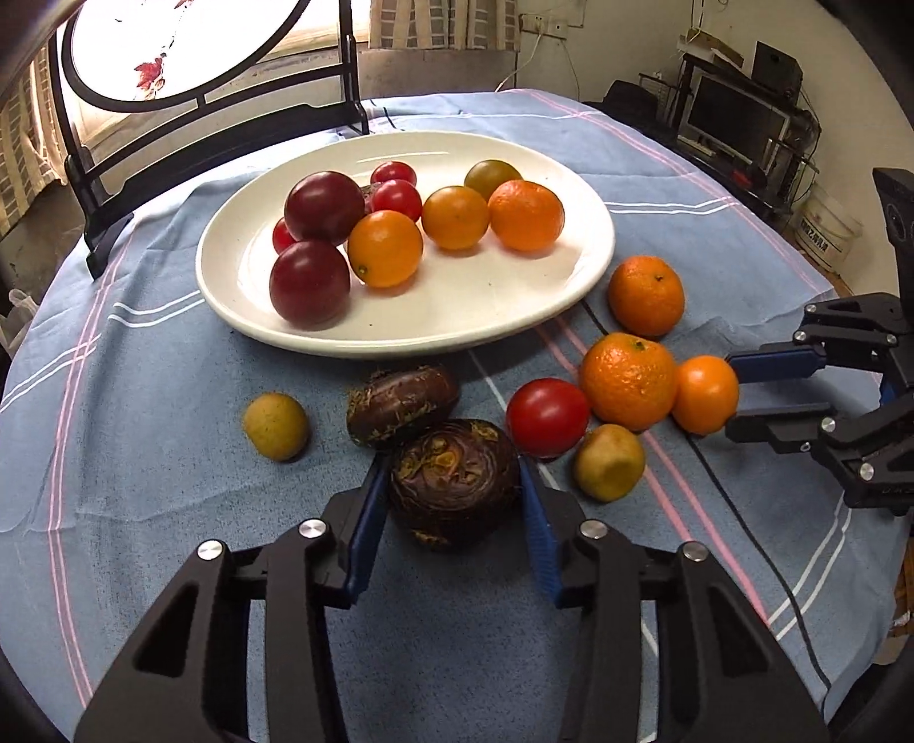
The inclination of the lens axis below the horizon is 55 degrees.
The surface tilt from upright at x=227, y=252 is 39 degrees.
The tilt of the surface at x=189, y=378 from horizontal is 0 degrees.
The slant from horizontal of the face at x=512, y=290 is 4 degrees.
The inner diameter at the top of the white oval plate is 245 mm.
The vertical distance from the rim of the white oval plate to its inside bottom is 29 mm.
